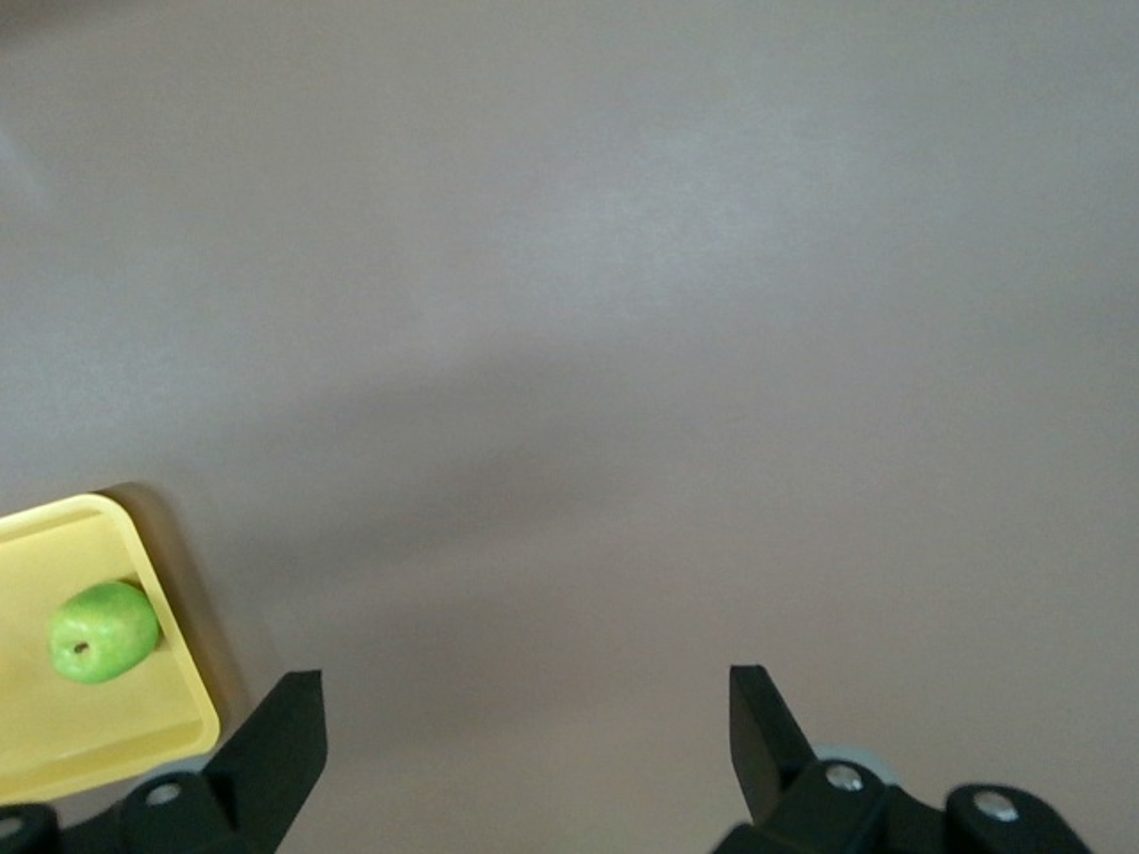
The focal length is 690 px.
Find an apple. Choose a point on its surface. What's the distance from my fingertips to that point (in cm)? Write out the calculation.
Where the fingertips would meet: pixel (528, 680), depth ≈ 16.4 cm
Apple: pixel (102, 632), depth ≈ 56.6 cm
Forward = object depth - fingertip depth = 56.6 - 16.4 = 40.2 cm
Right of the fingertips ≈ -38.1 cm
Down from the fingertips ≈ 10.9 cm
Straight-line distance = sqrt(forward^2 + right^2 + down^2) = sqrt(40.2^2 + (-38.1)^2 + 10.9^2) = 56.4 cm
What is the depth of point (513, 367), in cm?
59.0
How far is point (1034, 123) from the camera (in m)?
0.55
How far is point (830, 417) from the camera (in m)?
0.60
